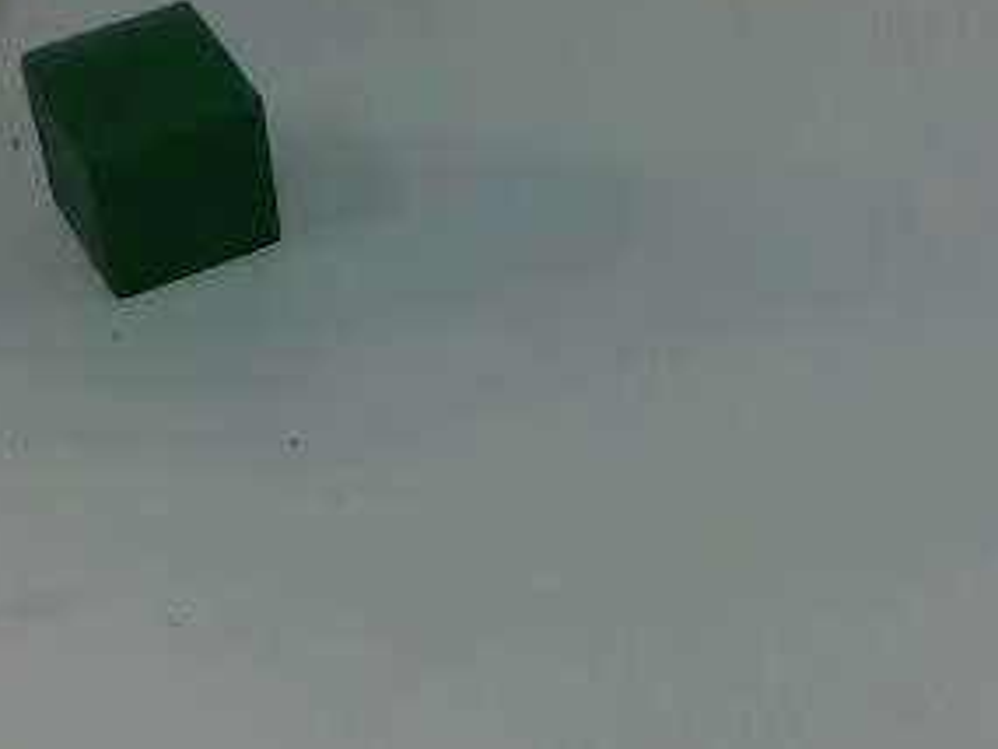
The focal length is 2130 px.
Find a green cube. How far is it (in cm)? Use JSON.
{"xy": [145, 110], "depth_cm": 54.3}
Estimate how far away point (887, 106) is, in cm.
61.2
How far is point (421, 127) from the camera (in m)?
0.613
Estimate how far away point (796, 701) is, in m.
0.478
